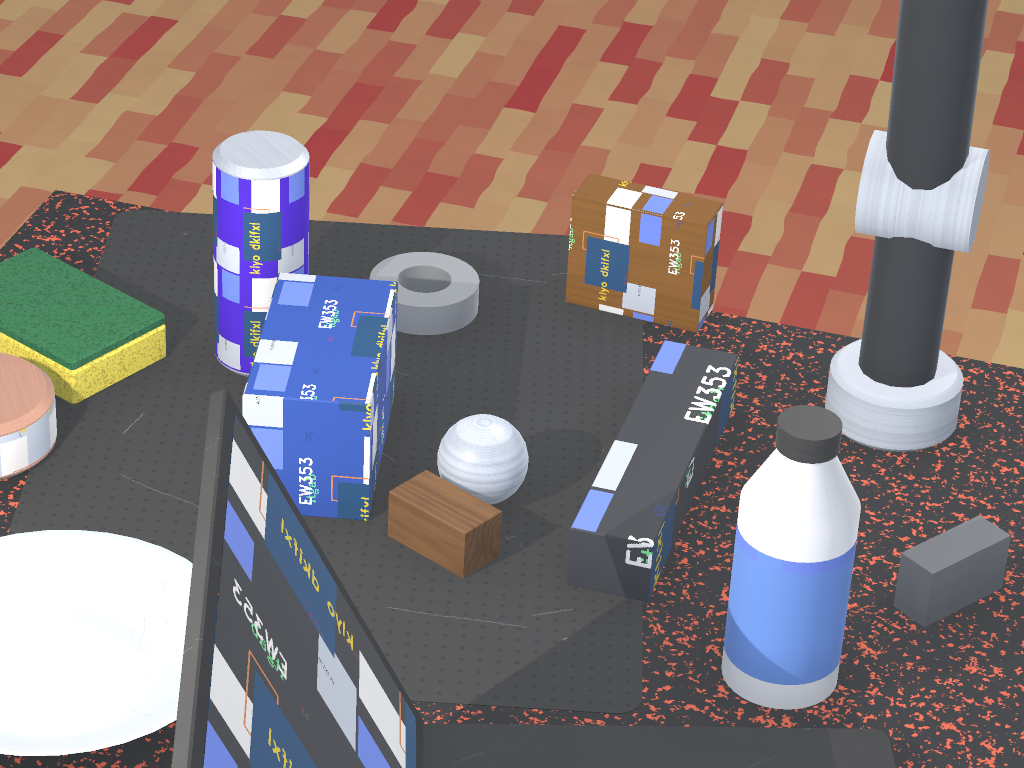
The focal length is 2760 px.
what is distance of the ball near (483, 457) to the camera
1.44 metres
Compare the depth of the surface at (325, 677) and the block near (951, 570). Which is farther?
The block near (951, 570)
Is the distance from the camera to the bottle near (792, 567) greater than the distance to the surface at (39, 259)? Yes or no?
No
